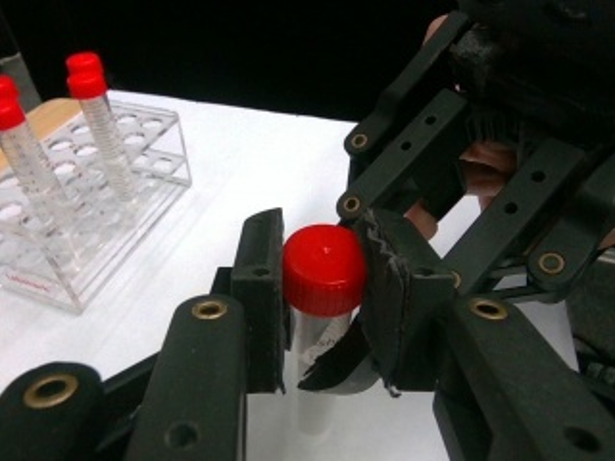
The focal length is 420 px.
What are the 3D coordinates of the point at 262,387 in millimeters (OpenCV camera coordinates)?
(-9, 30, 79)

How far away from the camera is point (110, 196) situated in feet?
0.93

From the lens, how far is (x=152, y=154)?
0.36 metres

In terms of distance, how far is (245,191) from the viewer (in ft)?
1.23

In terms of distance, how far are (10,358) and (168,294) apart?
0.334 feet

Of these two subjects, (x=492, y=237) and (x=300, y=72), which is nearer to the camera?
(x=492, y=237)

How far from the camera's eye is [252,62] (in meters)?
0.95

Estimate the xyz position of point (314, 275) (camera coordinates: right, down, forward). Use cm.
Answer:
(0.1, 0.9, 8.3)

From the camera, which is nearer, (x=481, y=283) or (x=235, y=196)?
(x=481, y=283)

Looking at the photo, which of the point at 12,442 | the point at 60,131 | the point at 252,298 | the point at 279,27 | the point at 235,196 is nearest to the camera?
the point at 12,442

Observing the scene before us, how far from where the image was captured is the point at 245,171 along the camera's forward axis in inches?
15.54

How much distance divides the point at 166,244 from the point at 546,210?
0.907ft

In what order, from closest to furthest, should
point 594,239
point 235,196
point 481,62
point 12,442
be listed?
point 12,442, point 594,239, point 481,62, point 235,196

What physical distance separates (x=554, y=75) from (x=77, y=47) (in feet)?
4.79

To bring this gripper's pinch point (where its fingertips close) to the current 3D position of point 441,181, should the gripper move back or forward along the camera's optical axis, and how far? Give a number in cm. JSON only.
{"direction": "forward", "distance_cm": 3.6}

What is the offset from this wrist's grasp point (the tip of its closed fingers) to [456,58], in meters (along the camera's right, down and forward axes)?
(0.042, -0.060, 0.015)

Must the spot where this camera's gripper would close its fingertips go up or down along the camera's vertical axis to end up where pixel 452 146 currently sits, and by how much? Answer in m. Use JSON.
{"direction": "up", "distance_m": 0.035}

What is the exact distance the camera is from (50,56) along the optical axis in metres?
1.22

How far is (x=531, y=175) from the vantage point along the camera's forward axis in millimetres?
108

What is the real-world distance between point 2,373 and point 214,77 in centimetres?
92.9

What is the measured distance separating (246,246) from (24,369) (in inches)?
9.45

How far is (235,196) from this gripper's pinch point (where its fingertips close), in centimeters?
26.5

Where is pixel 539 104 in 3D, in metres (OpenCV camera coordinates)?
(0.061, -0.033, 0.114)

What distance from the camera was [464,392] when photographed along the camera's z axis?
2.65 inches

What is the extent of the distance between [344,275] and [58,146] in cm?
29.9

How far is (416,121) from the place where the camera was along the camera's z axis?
132 mm

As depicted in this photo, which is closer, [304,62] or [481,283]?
[481,283]
